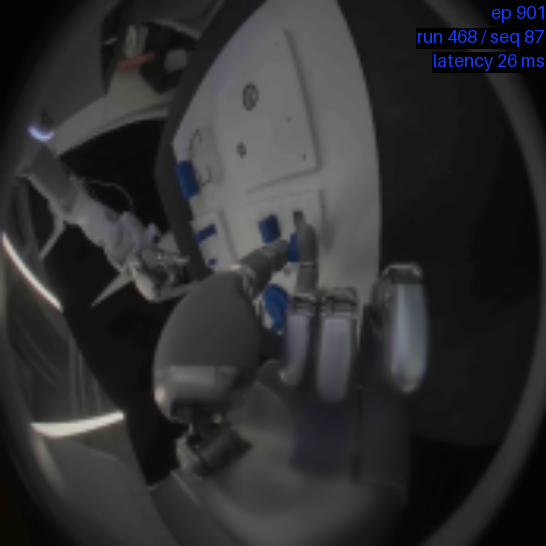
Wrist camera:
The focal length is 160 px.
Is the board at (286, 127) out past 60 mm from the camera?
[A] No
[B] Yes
B
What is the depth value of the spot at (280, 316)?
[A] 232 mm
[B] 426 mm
A
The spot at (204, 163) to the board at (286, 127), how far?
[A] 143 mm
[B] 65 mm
A
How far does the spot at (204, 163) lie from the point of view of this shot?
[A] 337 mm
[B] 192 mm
B
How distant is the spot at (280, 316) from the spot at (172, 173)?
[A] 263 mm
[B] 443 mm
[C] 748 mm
B
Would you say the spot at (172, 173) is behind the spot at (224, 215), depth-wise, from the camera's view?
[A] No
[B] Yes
B
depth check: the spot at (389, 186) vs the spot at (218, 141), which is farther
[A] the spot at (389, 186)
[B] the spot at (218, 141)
B
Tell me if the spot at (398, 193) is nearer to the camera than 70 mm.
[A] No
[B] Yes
A
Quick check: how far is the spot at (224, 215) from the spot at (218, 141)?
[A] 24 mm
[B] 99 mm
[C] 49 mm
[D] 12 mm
B
